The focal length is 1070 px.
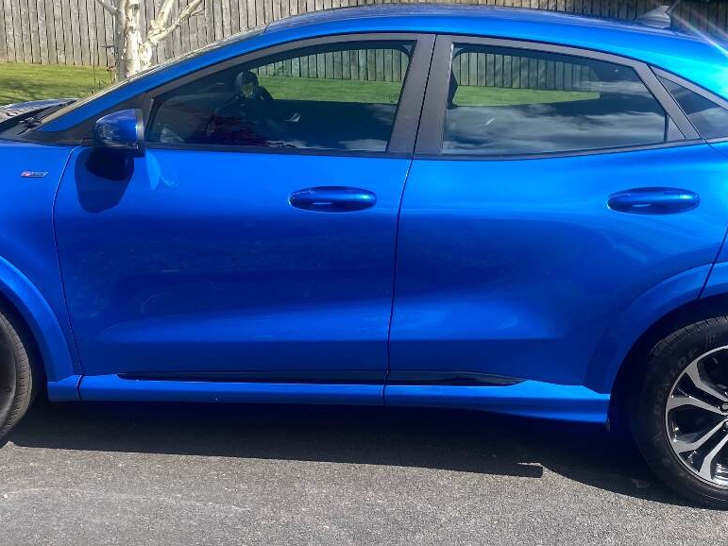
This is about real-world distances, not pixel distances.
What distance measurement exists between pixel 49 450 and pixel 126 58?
8509 millimetres

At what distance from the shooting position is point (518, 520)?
12.8 feet

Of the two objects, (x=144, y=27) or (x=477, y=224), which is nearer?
(x=477, y=224)

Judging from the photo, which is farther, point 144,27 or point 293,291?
point 144,27

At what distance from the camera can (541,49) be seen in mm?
4004

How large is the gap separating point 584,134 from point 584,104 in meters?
0.14

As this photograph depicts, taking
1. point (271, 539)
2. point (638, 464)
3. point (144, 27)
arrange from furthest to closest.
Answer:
point (144, 27)
point (638, 464)
point (271, 539)

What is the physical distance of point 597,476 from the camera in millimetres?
4294

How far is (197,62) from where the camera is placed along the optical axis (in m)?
4.03

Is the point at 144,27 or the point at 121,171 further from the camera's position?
the point at 144,27

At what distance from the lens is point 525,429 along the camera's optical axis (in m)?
4.77

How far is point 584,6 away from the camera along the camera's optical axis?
67.2ft

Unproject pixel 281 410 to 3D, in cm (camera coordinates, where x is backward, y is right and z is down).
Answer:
(-486, -37, 61)

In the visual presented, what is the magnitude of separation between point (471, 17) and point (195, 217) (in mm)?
1315

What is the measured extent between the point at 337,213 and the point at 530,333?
0.82m

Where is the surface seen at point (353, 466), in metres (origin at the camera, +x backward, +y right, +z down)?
(-4.31, -0.04, 0.76)

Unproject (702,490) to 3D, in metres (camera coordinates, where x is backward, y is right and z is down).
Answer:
(-4.01, 1.26, 0.81)

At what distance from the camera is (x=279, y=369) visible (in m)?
4.01

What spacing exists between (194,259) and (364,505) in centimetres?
109

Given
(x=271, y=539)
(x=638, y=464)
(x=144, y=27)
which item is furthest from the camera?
(x=144, y=27)

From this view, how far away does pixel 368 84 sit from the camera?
4.11 metres

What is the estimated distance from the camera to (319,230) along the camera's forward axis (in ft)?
12.6

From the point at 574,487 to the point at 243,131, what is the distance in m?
1.87
